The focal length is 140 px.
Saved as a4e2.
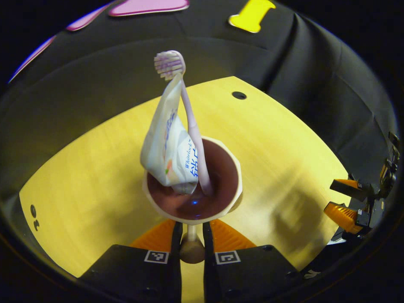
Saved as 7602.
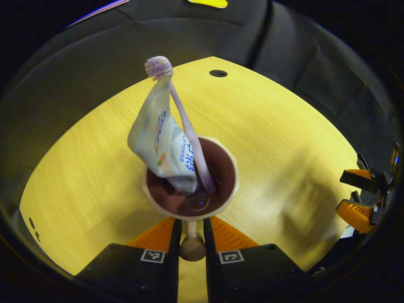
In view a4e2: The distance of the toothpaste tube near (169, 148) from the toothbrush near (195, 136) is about 34 mm.
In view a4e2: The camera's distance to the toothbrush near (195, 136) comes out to 109 mm.
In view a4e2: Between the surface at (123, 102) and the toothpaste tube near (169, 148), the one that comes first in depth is the toothpaste tube near (169, 148).
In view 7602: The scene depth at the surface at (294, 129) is 260 mm.
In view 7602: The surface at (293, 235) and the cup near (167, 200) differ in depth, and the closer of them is the cup near (167, 200).
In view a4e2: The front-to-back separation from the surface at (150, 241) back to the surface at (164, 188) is 36 mm.
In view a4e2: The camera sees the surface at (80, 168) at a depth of 237 mm.
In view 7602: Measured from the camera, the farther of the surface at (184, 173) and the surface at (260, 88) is the surface at (260, 88).
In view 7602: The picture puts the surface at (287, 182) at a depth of 208 mm.
